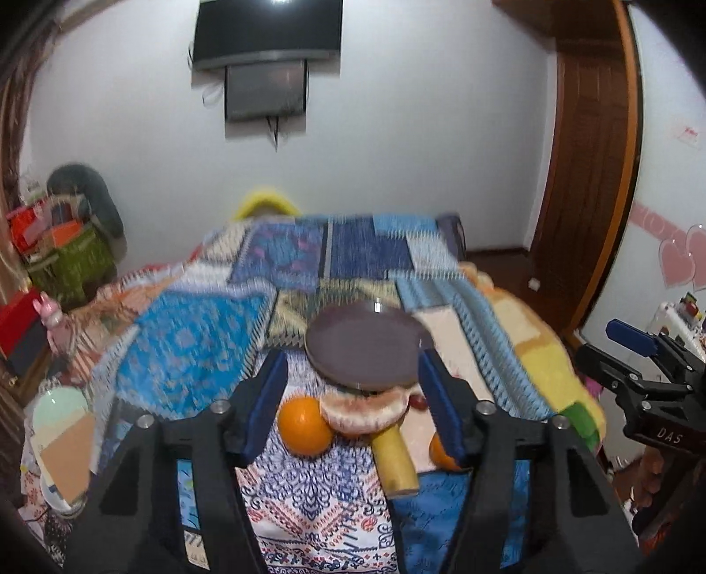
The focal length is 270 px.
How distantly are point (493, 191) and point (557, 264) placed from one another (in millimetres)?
784

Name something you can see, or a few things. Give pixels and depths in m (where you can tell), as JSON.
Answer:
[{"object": "empty purple plate", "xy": [366, 345], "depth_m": 0.404}, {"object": "patterned blue cloth", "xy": [199, 336], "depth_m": 0.360}, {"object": "mint-green bowl", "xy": [60, 406]}, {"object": "pale peeled fruit", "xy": [364, 413], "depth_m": 0.254}]

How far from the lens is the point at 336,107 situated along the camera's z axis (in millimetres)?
1175

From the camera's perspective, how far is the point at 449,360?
1.278 ft

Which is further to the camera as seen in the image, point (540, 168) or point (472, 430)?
point (540, 168)

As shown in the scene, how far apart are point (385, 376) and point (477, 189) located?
1.721 metres

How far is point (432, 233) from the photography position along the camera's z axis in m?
0.722

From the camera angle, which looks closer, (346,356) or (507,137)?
(346,356)

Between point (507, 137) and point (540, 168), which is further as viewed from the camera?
point (540, 168)

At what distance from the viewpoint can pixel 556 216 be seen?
5.422 feet

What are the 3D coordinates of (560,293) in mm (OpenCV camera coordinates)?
(1576, 69, 1630)

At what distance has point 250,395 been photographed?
0.084 metres

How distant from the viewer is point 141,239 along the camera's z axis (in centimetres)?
119.6

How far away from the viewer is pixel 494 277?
1.778 m

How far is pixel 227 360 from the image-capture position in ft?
1.167

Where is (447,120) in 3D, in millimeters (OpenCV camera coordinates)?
(557, -978, 1338)

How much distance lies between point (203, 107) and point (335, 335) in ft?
4.305

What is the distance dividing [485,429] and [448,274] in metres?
0.585
